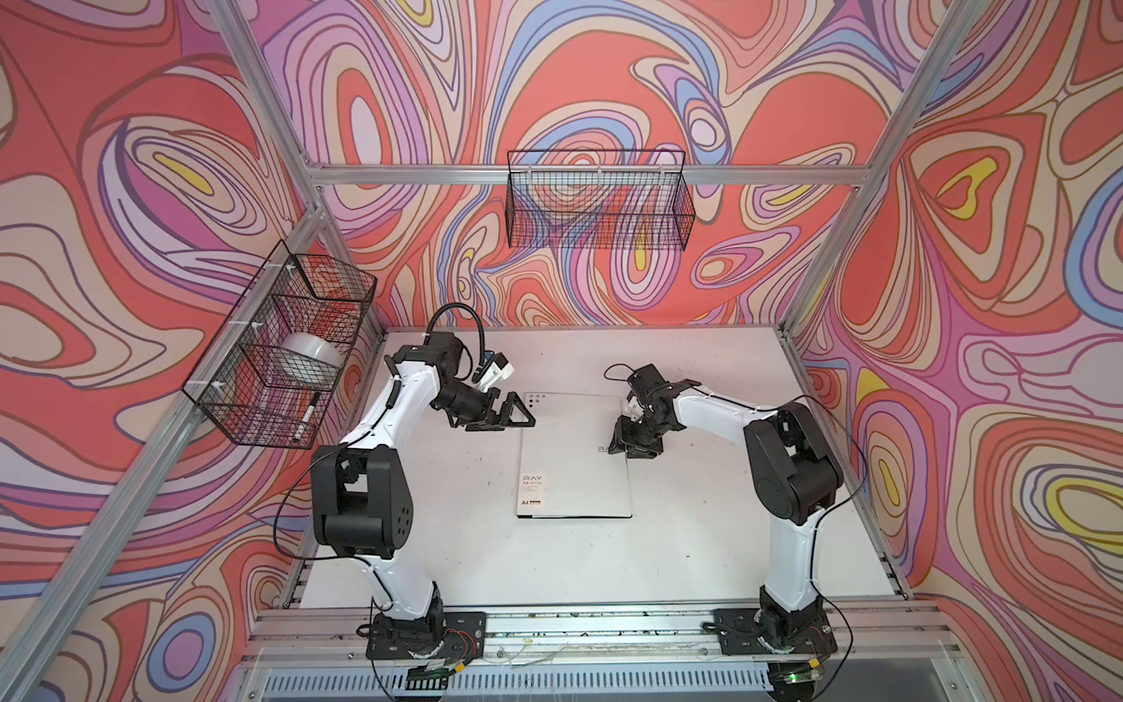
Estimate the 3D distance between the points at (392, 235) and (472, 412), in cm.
55.3
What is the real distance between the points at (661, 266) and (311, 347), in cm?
83.0
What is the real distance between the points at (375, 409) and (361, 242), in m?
0.672
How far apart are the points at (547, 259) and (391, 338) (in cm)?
50.4
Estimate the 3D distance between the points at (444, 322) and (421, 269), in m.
0.179
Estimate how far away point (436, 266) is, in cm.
112.3
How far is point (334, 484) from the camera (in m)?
0.472
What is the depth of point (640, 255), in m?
1.121
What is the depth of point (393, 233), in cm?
103.9
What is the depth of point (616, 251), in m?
1.108
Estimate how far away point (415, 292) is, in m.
1.187
